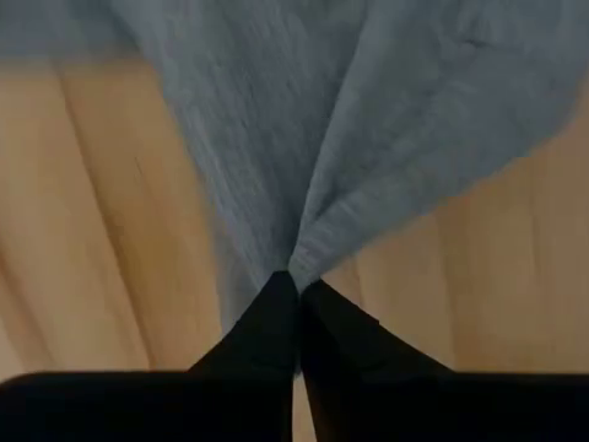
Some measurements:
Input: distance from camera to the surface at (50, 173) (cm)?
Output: about 22.2 cm
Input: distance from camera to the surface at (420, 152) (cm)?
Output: about 20.7 cm
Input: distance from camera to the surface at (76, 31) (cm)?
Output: about 20.4 cm
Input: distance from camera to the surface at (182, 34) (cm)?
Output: about 19.7 cm
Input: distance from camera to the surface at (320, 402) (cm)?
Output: about 8.2 cm
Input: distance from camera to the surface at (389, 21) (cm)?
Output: about 19.3 cm
